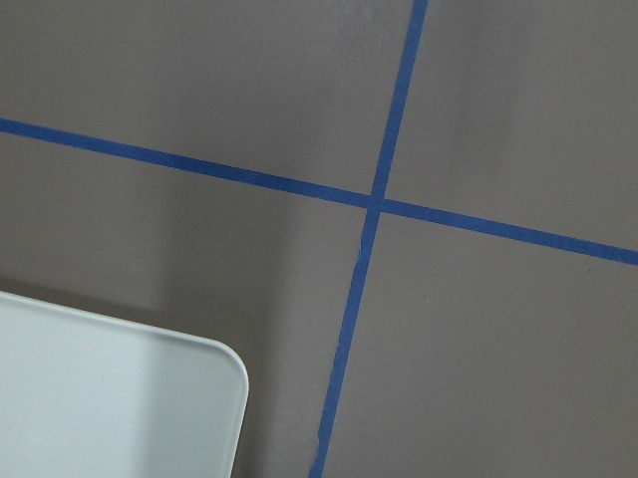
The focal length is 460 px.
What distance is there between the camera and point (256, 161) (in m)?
0.343

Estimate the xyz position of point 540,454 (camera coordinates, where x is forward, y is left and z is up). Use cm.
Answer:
(34.9, -16.9, -16.6)

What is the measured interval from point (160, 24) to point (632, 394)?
1.473ft

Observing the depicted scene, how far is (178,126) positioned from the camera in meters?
0.343

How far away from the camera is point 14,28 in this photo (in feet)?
1.121

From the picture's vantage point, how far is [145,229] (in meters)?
0.347

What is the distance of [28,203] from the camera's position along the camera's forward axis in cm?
34.8

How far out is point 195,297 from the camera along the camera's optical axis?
0.349 meters

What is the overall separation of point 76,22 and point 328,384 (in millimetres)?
331

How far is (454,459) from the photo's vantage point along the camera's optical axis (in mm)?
351

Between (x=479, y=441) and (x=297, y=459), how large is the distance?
0.140 metres

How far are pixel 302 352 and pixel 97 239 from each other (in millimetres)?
177

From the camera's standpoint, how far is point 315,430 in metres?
0.352

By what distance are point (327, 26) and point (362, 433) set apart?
0.306 m

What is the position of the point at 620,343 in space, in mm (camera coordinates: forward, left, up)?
(344, -226, -79)

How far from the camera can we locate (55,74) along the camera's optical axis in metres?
0.343

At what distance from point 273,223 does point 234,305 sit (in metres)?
0.069

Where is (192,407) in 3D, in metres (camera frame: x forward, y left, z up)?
(0.349, 0.096, -0.130)
